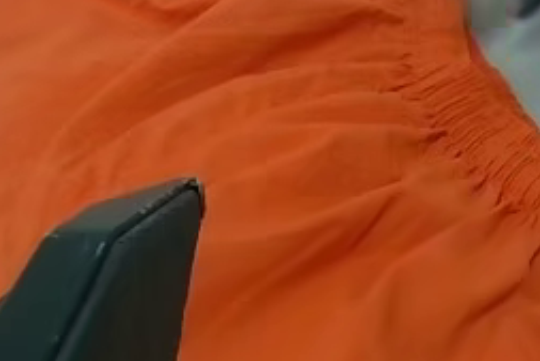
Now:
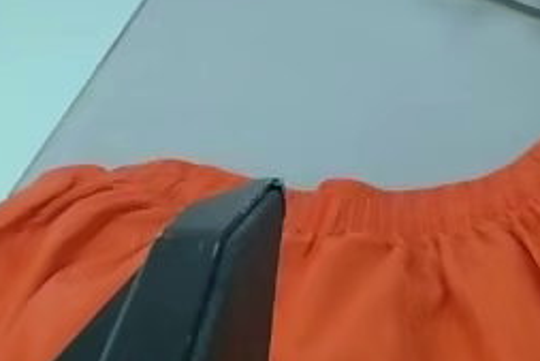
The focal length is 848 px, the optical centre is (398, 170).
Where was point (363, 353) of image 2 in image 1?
[406, 242]
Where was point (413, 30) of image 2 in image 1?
out of view
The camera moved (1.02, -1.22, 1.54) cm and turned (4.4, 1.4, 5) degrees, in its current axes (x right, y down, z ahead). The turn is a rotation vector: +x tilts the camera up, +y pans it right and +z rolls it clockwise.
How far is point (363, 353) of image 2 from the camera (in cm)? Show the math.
In image 1: (406, 242)
Lens distortion: small
With the camera's turn undone = (406, 242) rotated by (-4.4, -1.4, -5) degrees = (394, 308)
Parallax in y = 308 − 353 = -45 px
Pixels from centre = 308 − 170 = 138 px
Depth = (focal length × move down − pixels from centre × move ahead) / parallax = (848 × (-1.22) − 138 × 1.54) / (-45) = (-1034.56 − 212.52) / (-45) = -1247.08 / (-45) = 27.7 cm
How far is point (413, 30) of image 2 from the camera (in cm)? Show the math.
In image 1: out of view, so can't triangulate
Depth ≈ 45.2 cm
